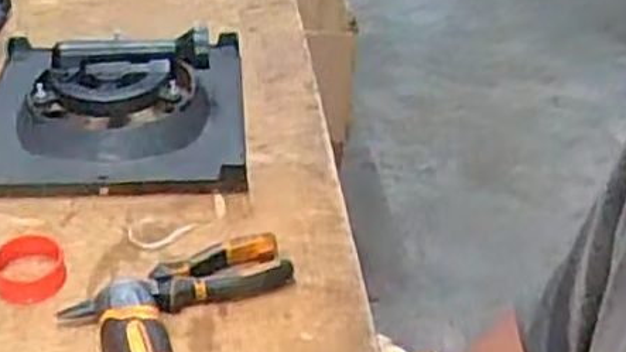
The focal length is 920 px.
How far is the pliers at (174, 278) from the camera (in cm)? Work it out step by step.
Opposite edges: (60, 323), (288, 260)
Physical size across the line of sight ≈ 21.1 cm
Size in pixels = √((288 - 60)² + (323 - 260)²) = 237 px
Depth = focal length · physical size / size in pixels = 920 · 21.1 / 237 = 81.9 cm
